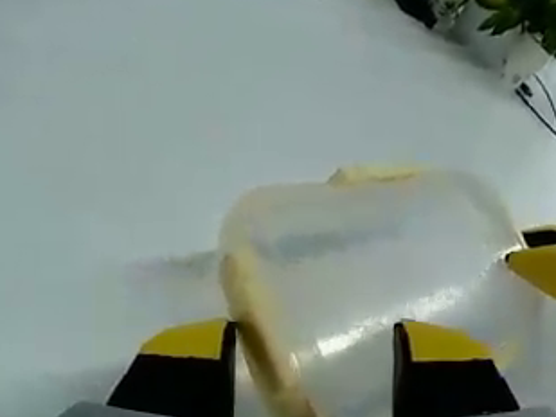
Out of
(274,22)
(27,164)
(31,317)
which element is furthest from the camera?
(274,22)

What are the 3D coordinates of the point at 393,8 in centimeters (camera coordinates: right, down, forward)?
(18.9, -33.1, 55.0)

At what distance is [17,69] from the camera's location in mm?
200

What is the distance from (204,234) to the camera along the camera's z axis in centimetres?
20.6

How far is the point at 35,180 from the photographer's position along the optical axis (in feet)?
0.576

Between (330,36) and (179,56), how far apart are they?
7.60 inches

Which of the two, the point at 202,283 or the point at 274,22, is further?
the point at 274,22

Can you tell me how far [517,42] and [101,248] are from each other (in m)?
0.682

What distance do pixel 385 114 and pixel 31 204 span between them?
1.005 ft

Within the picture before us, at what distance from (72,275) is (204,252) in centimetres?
7.1

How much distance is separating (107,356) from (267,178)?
14.7cm

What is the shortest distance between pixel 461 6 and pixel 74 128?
2.347 ft

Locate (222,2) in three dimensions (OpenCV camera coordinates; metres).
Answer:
(-0.060, -0.201, 0.337)

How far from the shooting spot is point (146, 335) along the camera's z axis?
6.43 inches

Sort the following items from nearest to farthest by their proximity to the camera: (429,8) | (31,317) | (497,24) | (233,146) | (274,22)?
(31,317), (233,146), (274,22), (497,24), (429,8)

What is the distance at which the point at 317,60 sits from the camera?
1.145 ft

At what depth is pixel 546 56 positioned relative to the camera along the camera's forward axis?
50.7cm

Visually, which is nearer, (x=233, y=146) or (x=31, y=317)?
(x=31, y=317)

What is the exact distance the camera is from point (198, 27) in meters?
0.298

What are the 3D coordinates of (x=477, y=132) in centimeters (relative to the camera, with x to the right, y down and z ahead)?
(24.8, -8.9, 42.1)

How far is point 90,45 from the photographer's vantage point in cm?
23.8

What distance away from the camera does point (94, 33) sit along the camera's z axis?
0.803 feet
